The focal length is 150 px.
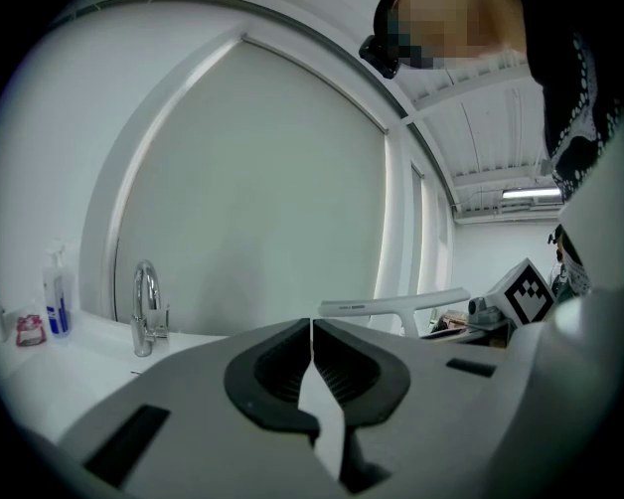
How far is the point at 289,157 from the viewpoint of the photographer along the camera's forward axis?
29.02 inches

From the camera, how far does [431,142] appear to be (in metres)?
1.369

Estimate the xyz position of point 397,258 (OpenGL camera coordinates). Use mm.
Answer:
(668, -74, -1073)

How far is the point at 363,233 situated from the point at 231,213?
843 mm

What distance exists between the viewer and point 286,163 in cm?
72.8

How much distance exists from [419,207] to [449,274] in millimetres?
1565

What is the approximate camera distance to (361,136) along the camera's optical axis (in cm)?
108.2

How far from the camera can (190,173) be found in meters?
0.490

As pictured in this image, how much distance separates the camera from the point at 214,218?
55.4cm

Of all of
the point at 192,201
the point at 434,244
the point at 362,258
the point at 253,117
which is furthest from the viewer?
the point at 434,244

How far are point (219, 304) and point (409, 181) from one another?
171.2 centimetres

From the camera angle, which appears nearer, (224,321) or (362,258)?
(224,321)

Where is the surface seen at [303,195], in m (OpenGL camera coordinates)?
(-0.046, 0.294, -0.783)

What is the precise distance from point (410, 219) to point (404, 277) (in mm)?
511

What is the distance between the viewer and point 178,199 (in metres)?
0.472

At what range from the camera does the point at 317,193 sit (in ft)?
2.724

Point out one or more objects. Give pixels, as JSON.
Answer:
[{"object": "squeegee", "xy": [392, 305]}]

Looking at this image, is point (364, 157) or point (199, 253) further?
point (364, 157)
